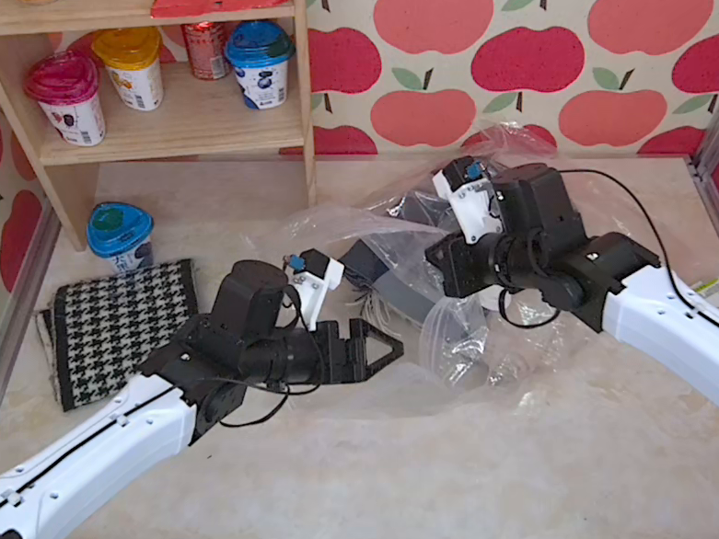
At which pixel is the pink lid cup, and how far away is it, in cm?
(66, 86), 87.9 cm
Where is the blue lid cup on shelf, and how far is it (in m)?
(259, 53), 0.939 m
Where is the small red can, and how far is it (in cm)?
(203, 41), 98.2 cm
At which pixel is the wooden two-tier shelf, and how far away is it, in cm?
(198, 123), 99.7 cm
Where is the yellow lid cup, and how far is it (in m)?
(131, 56), 0.928 m
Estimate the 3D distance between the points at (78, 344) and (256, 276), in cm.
43.5
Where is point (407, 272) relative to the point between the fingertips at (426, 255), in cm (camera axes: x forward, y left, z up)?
5.5, 1.9, -2.6
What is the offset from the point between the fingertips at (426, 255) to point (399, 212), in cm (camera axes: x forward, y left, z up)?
9.8, 2.7, 5.5
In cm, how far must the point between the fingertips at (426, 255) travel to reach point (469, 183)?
13.7
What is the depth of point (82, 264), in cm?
108.8
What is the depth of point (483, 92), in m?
1.176
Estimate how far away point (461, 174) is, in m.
0.736
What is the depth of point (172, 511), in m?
0.848
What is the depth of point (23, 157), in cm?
93.6
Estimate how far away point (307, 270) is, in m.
0.744
